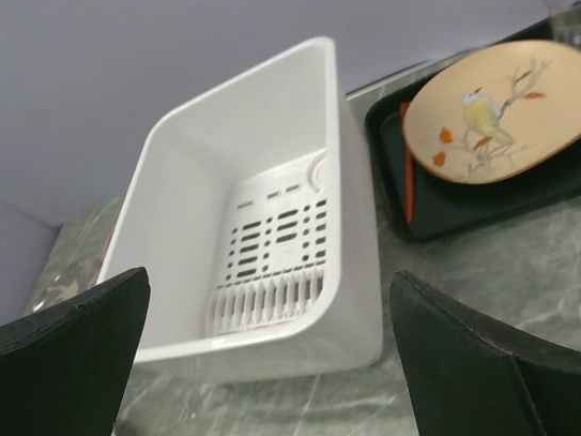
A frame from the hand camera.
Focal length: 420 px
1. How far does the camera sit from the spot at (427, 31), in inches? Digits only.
22.8
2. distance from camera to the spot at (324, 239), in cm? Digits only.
50.6
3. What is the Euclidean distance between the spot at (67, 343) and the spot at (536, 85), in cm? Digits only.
54.3
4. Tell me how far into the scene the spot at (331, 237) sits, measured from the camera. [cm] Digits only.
30.7
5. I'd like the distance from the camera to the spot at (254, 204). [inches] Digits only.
23.8
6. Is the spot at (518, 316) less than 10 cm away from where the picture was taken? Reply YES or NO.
NO.
